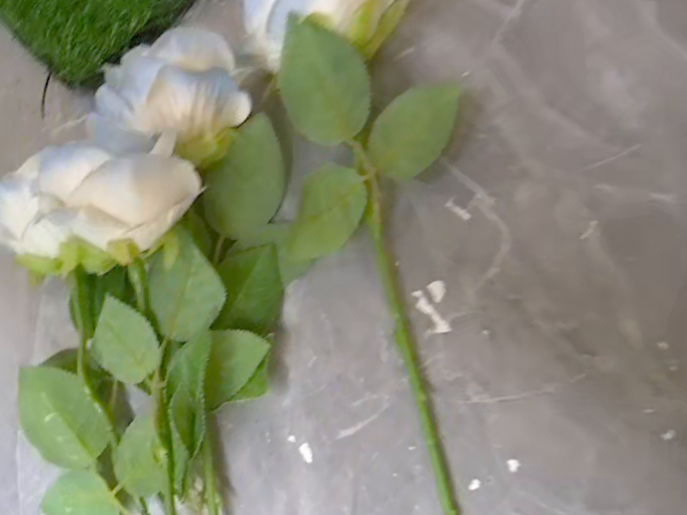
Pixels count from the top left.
What's the camera depth reading for the spot at pixel (134, 276) (cm)?

32.2 cm

From where this photo was taken, how far away is the spot at pixel (339, 483) (cm)?

30.9 cm

The spot at pixel (348, 395) and the spot at pixel (397, 237): distance (cm)?

7.8 cm

Can you tell if the spot at pixel (54, 455) is more than 10 cm away from the camera? Answer yes or no.

yes

In this picture, how far from the camera is the spot at pixel (348, 395) (cm)?

32.4 cm

Report the depth value at the spot at pixel (303, 212). Give it in cm.

34.6 cm

Guess how far the spot at pixel (397, 237) is from the lens. Give it in cm.

35.1 cm

Could you check if the spot at pixel (268, 35) is closer to the camera than 20 cm? Answer yes or no.

no

